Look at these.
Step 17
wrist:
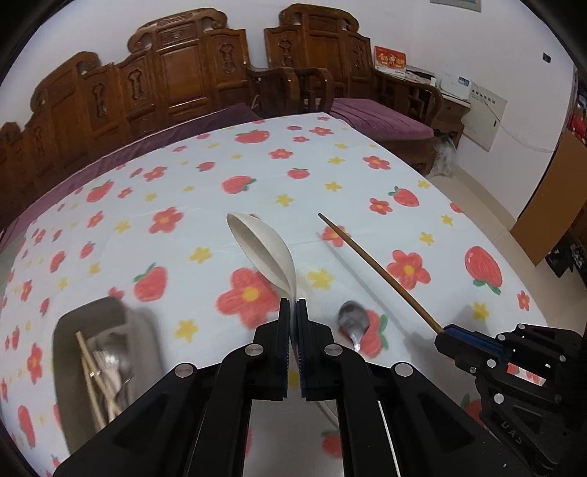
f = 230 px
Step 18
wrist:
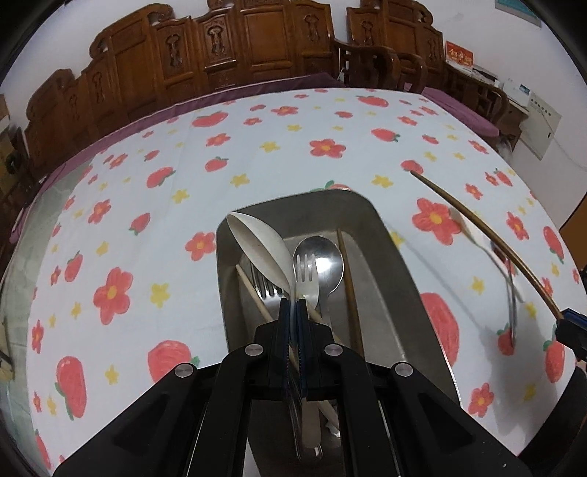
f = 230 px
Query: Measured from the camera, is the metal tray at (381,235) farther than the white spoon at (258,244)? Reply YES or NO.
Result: YES
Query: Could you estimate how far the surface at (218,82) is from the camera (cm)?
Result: approximately 84.7 cm
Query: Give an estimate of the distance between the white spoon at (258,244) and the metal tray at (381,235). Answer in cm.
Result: approximately 9.4 cm
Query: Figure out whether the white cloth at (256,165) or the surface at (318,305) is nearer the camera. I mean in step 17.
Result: the surface at (318,305)
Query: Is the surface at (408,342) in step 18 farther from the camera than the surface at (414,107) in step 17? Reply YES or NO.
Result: NO
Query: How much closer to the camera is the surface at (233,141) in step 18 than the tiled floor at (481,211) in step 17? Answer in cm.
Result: 78.5 cm
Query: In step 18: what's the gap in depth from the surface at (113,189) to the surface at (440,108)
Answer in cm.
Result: approximately 16.1 cm
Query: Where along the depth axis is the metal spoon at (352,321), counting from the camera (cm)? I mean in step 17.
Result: approximately 19.8 cm
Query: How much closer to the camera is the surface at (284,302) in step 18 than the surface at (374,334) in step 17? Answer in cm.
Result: 8.1 cm
